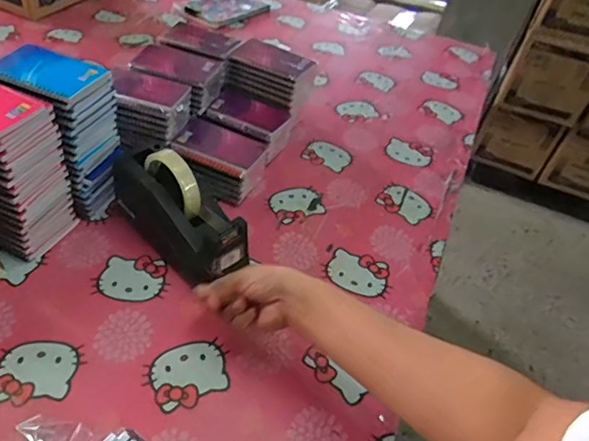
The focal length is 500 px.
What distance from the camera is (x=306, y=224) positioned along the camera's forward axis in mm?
726

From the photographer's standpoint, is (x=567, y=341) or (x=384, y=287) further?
(x=567, y=341)

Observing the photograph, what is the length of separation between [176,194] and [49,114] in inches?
6.78

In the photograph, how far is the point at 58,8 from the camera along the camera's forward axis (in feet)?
3.643

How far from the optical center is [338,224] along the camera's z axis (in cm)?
72.9

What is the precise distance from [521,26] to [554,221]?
825 mm

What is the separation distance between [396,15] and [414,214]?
182.9cm

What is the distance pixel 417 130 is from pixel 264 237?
410 millimetres

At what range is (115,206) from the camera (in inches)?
26.26

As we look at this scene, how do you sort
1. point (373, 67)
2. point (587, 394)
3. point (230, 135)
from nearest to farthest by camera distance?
point (230, 135)
point (373, 67)
point (587, 394)

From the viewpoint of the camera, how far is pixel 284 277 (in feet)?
1.621

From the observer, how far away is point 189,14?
1197 mm

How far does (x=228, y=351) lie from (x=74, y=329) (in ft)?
0.579

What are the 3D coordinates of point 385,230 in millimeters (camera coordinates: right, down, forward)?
(128, 15, 749)

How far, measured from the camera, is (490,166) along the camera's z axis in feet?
7.562

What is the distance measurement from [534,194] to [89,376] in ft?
7.186

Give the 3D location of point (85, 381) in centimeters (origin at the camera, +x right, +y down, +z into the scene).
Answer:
(-21.9, 16.8, 49.3)

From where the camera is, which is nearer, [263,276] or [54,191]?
[263,276]

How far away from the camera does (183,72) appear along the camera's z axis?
29.93 inches

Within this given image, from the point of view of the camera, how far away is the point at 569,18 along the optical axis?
176.8 centimetres

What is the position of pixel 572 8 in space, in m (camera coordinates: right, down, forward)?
(0.878, -0.682, 1.737)

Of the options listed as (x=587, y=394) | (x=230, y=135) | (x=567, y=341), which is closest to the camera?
(x=230, y=135)

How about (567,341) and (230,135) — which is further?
(567,341)
